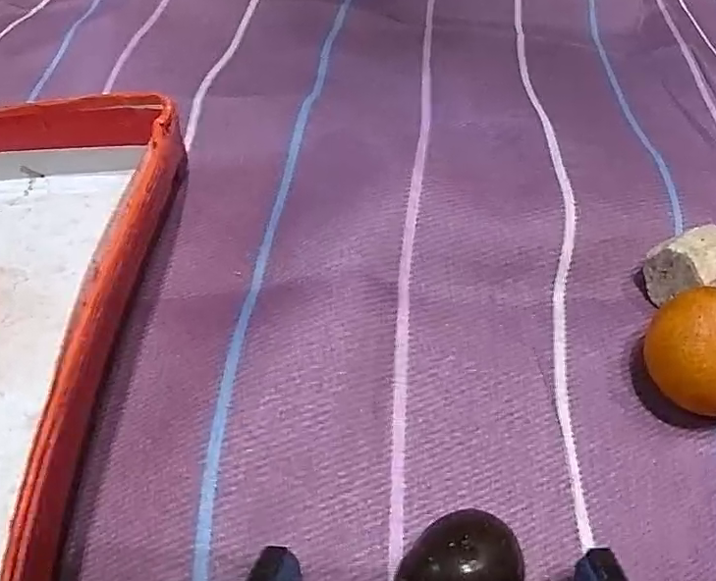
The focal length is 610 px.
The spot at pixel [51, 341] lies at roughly 0.157 meters from the camera.
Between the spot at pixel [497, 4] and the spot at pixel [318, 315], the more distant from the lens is the spot at pixel [497, 4].
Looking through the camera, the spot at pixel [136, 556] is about 0.118 meters away.
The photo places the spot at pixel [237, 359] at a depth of 0.150 meters.
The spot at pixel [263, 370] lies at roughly 0.147 meters from the camera.
